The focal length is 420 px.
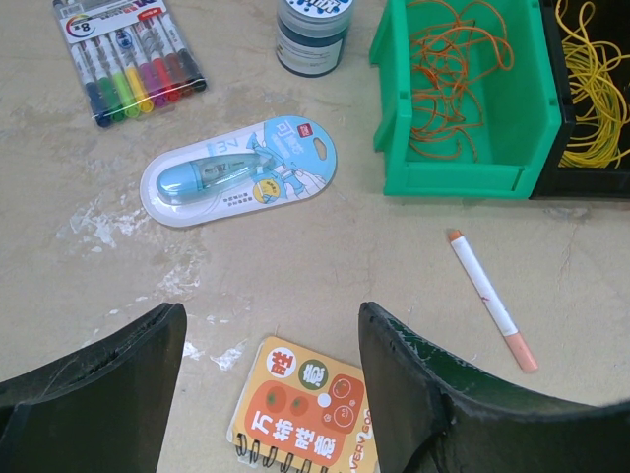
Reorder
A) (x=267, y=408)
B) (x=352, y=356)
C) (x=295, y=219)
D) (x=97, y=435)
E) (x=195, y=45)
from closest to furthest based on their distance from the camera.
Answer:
(x=97, y=435), (x=267, y=408), (x=352, y=356), (x=295, y=219), (x=195, y=45)

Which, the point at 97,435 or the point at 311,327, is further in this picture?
the point at 311,327

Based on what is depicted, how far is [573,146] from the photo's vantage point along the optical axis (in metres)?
0.39

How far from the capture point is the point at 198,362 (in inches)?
12.38

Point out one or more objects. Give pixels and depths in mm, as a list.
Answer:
- pen [491,300]: 349 mm
- marker pack [130,53]: 369 mm
- black bin [597,182]: 351 mm
- correction-tape pack [238,172]: 344 mm
- orange spiral notebook [308,403]: 305 mm
- small jar [313,34]: 344 mm

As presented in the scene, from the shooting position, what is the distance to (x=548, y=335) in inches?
13.82

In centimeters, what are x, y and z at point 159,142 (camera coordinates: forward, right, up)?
(36.1, -13.5, 8.2)

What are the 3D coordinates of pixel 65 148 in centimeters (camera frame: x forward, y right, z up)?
(35.0, -21.4, 7.5)

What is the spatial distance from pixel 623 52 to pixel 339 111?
26.7cm

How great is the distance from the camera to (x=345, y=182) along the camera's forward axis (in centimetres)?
36.9

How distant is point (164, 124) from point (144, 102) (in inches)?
0.95

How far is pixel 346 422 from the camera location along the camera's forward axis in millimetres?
304

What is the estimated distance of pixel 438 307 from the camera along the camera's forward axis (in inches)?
13.66

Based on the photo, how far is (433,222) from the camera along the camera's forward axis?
0.37m

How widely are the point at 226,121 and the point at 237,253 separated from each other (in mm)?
121

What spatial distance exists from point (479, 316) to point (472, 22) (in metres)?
0.25

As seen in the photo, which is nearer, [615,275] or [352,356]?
[352,356]

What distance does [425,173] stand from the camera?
1.086 feet
